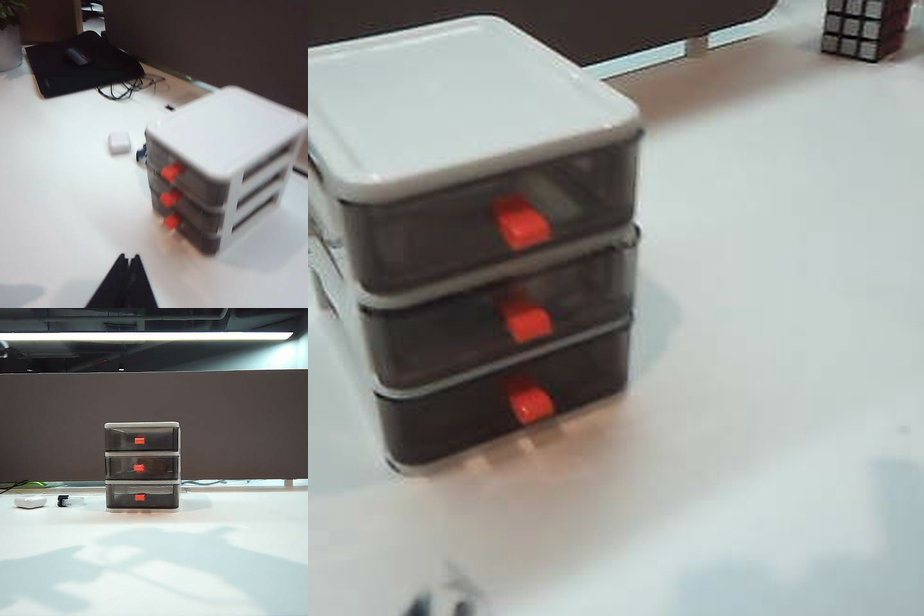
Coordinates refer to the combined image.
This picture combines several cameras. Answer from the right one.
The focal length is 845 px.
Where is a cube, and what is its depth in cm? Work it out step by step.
Pixel: (863, 15)
Edge pixels: (826, 12), (907, 25)
Apparent size = √((907 − 826)² + (25 − 12)²) = 82 px
True size ≈ 7.6 cm
Depth = focal length × true size ÷ apparent size = 845 × 7.6 ÷ 82 = 78.3 cm
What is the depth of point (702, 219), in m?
0.59
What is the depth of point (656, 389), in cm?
44.8
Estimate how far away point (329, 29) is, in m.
0.64
